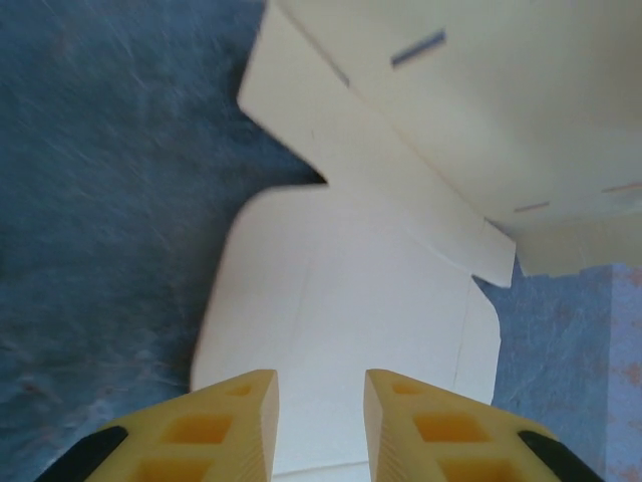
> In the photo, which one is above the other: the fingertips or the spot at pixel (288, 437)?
the fingertips
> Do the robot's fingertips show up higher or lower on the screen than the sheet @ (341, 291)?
lower
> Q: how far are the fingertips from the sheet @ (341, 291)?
7.1cm
